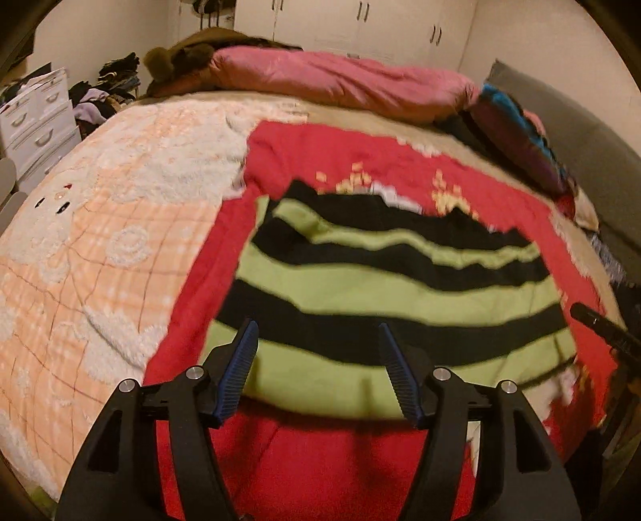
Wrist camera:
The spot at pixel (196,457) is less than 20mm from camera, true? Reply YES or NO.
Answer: NO
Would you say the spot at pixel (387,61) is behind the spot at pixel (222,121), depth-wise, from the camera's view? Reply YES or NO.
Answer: YES
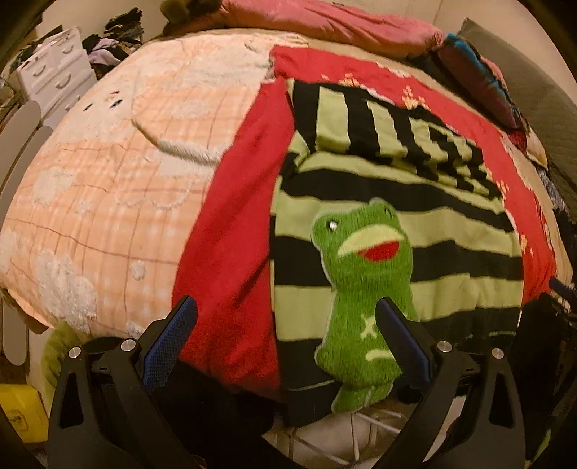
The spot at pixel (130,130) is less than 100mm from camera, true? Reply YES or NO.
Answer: NO
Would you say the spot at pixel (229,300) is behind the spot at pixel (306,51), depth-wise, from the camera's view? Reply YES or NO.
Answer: NO
